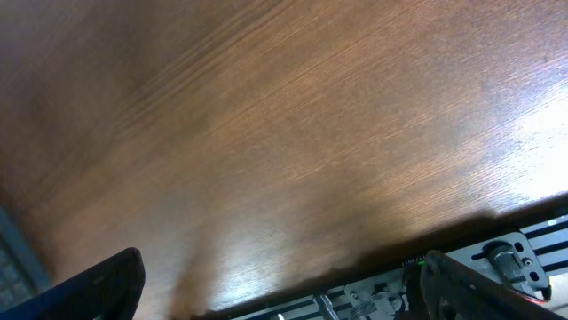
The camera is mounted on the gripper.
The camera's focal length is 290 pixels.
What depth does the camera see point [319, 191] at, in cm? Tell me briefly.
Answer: Measured from the camera, point [319, 191] is 36.3cm away.
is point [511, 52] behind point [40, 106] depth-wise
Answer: nope
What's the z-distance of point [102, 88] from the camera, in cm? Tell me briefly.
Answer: The depth of point [102, 88] is 42.5cm.
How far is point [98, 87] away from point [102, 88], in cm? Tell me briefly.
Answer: The distance of point [98, 87] from point [102, 88] is about 0.6cm.
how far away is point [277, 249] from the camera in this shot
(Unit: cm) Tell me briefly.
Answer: Point [277, 249] appears at a camera distance of 40.2cm.
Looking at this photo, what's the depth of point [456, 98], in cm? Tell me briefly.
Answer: Point [456, 98] lies at roughly 29.3cm from the camera.
